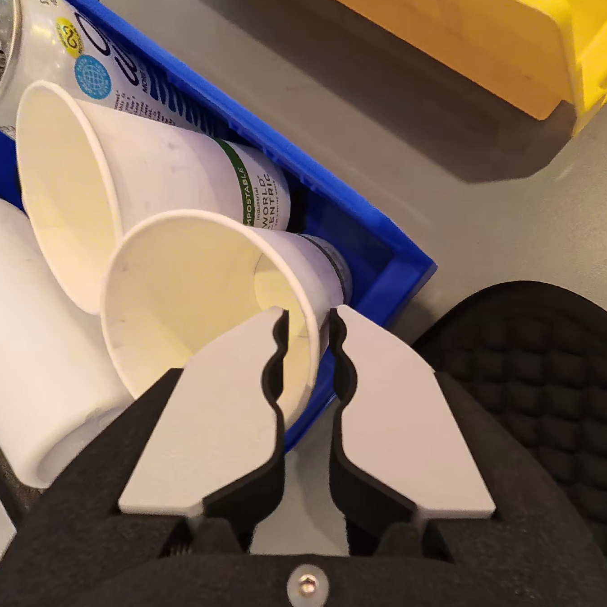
Between the point at column 421, row 314 and the paper cup at column 208, row 298, the one that comes first in depth is the paper cup at column 208, row 298.
Comparing the point at column 347, row 525 with the point at column 77, row 153, the object at greater depth is the point at column 347, row 525.
From the viewpoint of this photo, the point at column 364, row 42 is 221 mm away.
The scene depth at the point at column 172, row 0 is 289 mm.
Between the point at column 577, row 116 and the point at column 582, row 271, the one that comes first in depth is the point at column 577, row 116.
